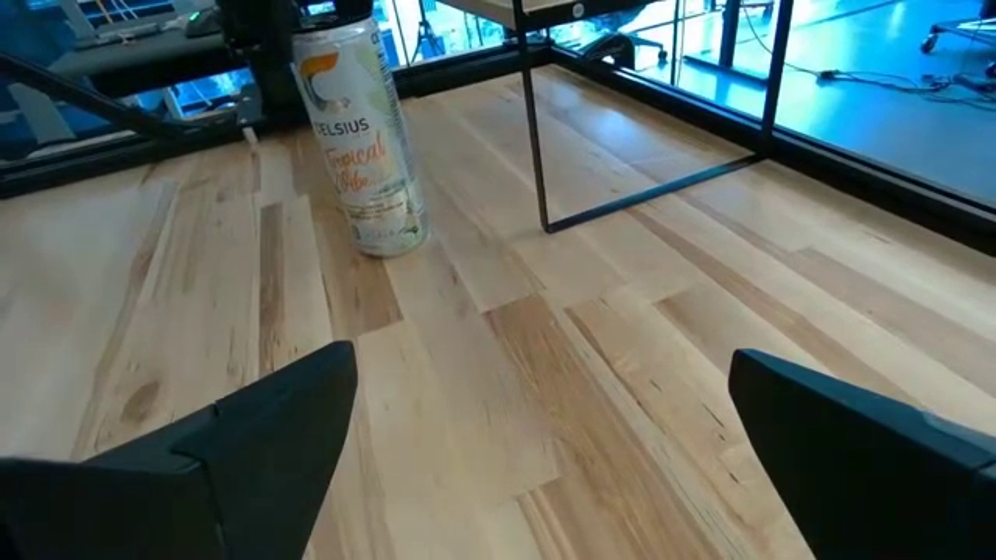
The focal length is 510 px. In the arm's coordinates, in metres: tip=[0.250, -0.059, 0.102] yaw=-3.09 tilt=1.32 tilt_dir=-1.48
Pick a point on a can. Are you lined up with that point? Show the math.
Can: pixel (344, 78)
Where the gripper would land if lowered vertically: below the image
Offset right in the image ~ -0.104 m
Offset up in the image ~ 0.229 m
Image right, in the arm's axes = (cos(yaw), sin(yaw)) = (cos(-3.09), sin(-3.09)) = (-0.999, -0.052)
Image up, in the arm's axes = (-sin(yaw), cos(yaw)) = (0.052, -0.999)
Move = offset right * image right + offset up * image up = -0.104 * (-0.999, -0.052) + 0.229 * (0.052, -0.999) = (0.116, -0.223) m
New position = tip + move = (0.250, -0.059) + (0.116, -0.223) = (0.366, -0.282) m
Distance to move = sqrt(0.116**2 + (-0.223)**2) = 0.251 m
Lined up (within 0.02 m)? 0.251 >= 0.02, so no
